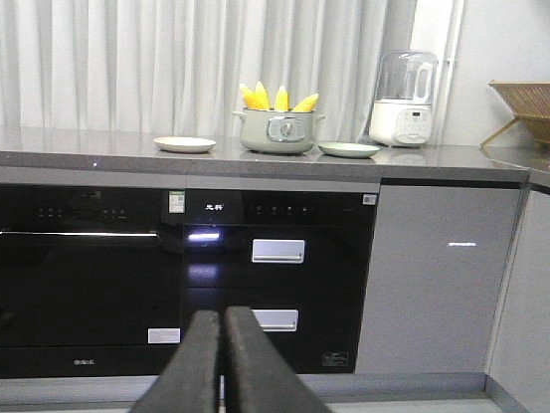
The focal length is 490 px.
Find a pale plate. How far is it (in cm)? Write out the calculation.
Position in the image: (186, 144)
Edge pixels: (156, 145), (214, 145)
Size in the image = 214 - 156 = 58 px
Actual size ≈ 17.5 cm
Depth = focal length * actual size / size in the image = 490 * 17.5 / 58 = 147.8 cm
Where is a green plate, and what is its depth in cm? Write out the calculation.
Position in the image: (347, 150)
Edge pixels: (318, 148), (376, 152)
Size in the image = sqrt((376 - 318)^2 + (152 - 148)^2) = 58 px
Actual size ≈ 18.2 cm
Depth = focal length * actual size / size in the image = 490 * 18.2 / 58 = 153.8 cm
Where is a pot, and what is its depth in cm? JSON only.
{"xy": [276, 131], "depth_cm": 149.4}
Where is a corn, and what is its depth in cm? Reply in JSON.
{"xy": [278, 99], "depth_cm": 167.5}
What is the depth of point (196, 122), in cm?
200.9
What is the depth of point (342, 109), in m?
2.045
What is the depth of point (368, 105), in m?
2.047
